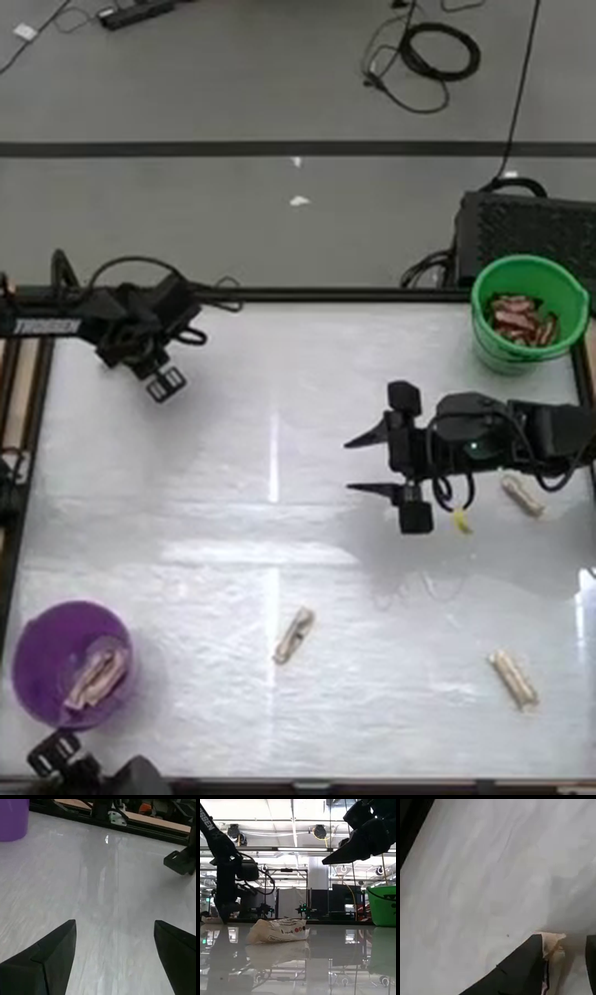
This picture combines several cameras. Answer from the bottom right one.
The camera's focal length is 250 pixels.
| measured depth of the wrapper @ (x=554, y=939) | 10.6cm. |
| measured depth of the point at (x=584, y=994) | 10.4cm. |
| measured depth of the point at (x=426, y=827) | 14.1cm. |
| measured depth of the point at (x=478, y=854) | 12.4cm. |
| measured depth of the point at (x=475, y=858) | 12.6cm. |
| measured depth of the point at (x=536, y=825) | 10.5cm. |
